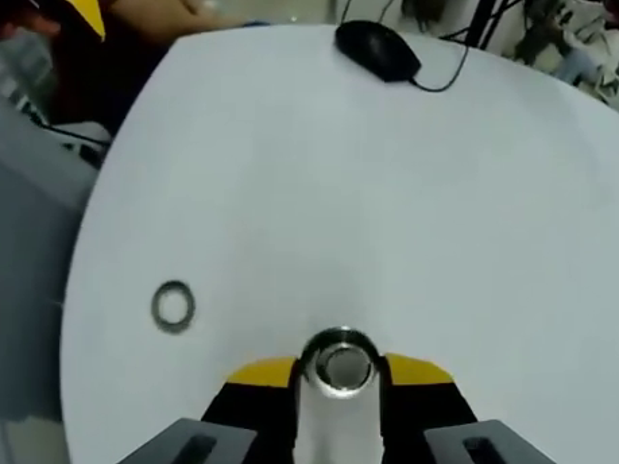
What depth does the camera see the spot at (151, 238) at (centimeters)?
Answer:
19.2 centimeters
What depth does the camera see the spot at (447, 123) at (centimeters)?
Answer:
23.2 centimeters
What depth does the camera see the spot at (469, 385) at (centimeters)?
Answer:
14.6 centimeters
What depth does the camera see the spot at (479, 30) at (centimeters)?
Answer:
44.4 centimeters
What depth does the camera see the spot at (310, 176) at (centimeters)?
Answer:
20.9 centimeters
